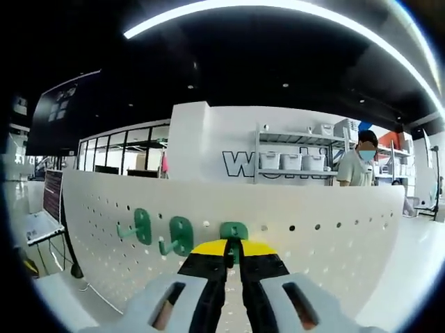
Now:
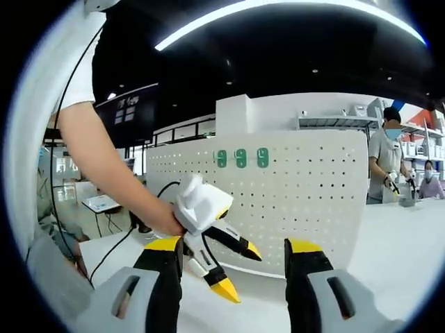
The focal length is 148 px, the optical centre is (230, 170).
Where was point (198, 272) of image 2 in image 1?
out of view
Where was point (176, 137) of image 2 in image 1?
[128, 140]
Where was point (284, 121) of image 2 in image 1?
[243, 134]
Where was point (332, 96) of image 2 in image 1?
[297, 113]
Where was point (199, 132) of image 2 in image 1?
[152, 137]
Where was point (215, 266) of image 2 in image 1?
out of view
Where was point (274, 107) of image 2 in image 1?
[234, 119]
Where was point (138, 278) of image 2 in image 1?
on the gripper
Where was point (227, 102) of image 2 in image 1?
[185, 108]
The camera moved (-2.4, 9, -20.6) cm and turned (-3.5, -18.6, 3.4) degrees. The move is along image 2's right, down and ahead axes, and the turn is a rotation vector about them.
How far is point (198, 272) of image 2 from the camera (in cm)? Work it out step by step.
Match in image 1: out of view, so can't triangulate
Estimated depth: about 16.6 cm
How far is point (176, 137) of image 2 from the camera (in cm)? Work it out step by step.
Match in image 1: (128, 140)
Lens distortion: too large to triangulate
Estimated depth: about 458.5 cm
